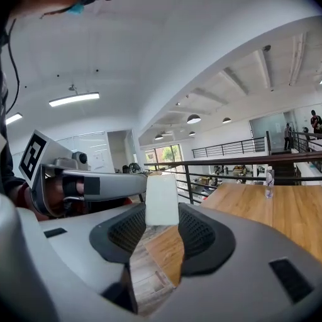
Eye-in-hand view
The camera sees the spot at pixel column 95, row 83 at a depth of 1.79 m.
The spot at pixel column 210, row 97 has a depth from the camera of 3.63 m.
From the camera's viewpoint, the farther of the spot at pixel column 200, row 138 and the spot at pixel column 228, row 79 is the spot at pixel column 200, row 138.
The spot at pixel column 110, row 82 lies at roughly 1.99 m from the camera.
